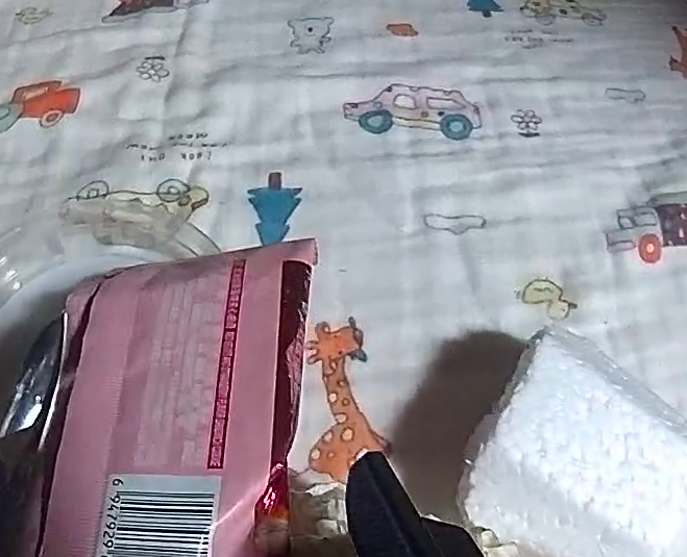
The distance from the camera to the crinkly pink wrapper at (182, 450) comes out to 0.106 m.
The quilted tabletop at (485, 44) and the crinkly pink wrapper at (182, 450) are 0.233 m apart.
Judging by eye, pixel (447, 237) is 0.212 m from the camera.
